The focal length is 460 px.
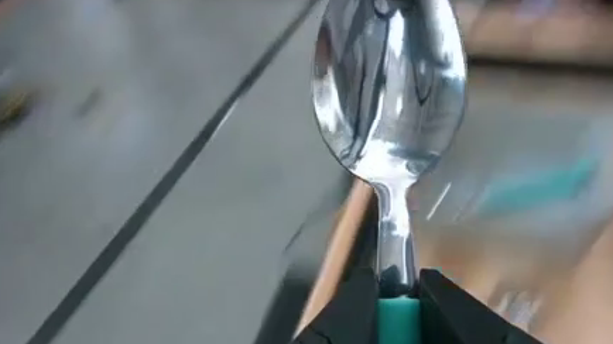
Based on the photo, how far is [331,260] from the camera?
40.8 cm

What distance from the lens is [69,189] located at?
192.6 cm

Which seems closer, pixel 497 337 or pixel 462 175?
pixel 497 337

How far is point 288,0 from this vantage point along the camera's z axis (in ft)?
9.40

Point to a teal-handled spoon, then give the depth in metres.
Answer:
(391, 71), 0.111 metres

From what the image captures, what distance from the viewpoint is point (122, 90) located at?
7.929 feet

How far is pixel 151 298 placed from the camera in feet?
4.83

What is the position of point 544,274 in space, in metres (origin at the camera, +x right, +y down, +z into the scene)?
(0.207, 0.089, 0.372)

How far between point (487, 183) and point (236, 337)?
1.05 metres

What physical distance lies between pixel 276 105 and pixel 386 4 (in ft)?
6.64

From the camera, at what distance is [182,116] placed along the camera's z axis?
85.36 inches

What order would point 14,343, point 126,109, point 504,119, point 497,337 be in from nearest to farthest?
point 497,337, point 504,119, point 14,343, point 126,109

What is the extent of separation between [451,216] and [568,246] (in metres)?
0.10

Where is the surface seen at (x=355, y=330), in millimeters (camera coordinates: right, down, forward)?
(8, 25, 71)

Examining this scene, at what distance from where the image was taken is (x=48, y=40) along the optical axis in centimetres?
294.1

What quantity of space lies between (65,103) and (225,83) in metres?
0.80

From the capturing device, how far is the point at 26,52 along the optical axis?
287.3cm

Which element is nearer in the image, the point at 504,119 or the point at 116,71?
the point at 504,119
